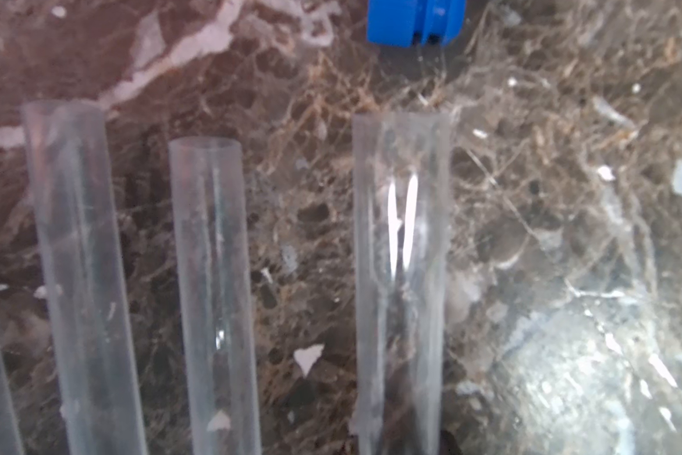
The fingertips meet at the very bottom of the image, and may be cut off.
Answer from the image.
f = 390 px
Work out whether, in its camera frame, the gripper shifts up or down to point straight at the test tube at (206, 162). Up
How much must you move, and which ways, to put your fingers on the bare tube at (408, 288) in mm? 4 millimetres to the right / 34 millimetres up / 14 millimetres forward
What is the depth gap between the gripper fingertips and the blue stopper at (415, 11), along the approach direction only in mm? Approx. 30 millimetres
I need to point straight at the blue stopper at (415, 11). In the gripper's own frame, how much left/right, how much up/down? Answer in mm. 5 millimetres to the right / 89 millimetres up
